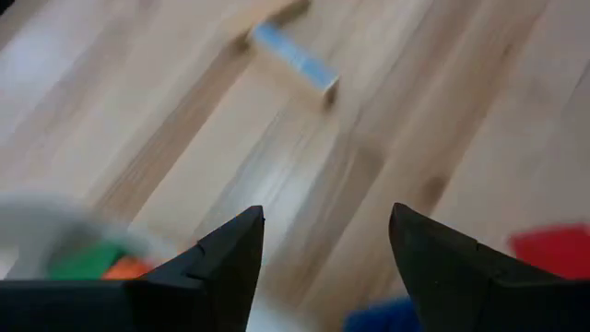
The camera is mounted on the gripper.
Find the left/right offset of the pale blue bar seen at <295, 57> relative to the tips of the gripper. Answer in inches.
left 0.5
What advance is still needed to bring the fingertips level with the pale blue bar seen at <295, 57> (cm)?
12.6
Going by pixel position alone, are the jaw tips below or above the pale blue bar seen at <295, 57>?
below
